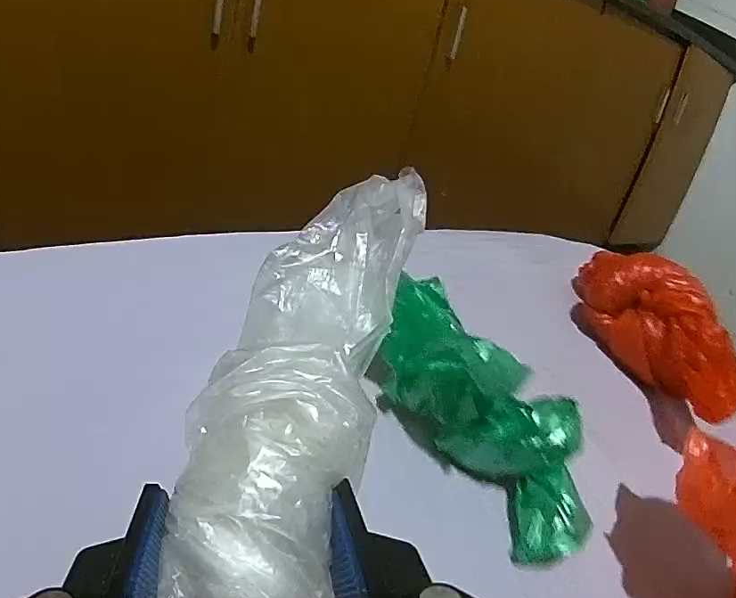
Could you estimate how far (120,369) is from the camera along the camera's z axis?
0.624 ft

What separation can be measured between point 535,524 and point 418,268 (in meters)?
0.159

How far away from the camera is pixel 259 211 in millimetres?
1007

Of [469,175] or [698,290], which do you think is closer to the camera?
[698,290]

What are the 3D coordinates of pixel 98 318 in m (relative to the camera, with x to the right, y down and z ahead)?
(-0.111, 0.007, 0.208)

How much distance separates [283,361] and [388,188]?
0.067m

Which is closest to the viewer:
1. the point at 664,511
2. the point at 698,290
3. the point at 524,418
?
the point at 524,418

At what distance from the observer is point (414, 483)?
0.619 feet

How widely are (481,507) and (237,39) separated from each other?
80.1 cm

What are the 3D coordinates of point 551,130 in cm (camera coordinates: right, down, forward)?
(43.7, -39.1, 118.8)

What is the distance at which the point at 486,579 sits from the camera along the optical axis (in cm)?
16.5

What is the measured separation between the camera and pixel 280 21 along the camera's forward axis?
2.604ft

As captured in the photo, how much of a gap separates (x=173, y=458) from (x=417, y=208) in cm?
11.3

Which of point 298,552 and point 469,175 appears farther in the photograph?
point 469,175

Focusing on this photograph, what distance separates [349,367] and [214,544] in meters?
0.057

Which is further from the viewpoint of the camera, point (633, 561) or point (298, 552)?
point (633, 561)

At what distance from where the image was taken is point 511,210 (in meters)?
1.300

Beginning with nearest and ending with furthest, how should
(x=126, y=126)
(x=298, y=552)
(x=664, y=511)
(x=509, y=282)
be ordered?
(x=298, y=552) → (x=664, y=511) → (x=509, y=282) → (x=126, y=126)

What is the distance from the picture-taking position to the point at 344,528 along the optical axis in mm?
95

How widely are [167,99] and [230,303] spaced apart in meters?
0.685

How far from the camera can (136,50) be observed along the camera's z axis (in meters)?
0.716

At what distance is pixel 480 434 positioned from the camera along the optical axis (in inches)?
7.49

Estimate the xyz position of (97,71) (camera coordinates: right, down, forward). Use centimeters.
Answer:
(-38.7, -35.9, 70.8)
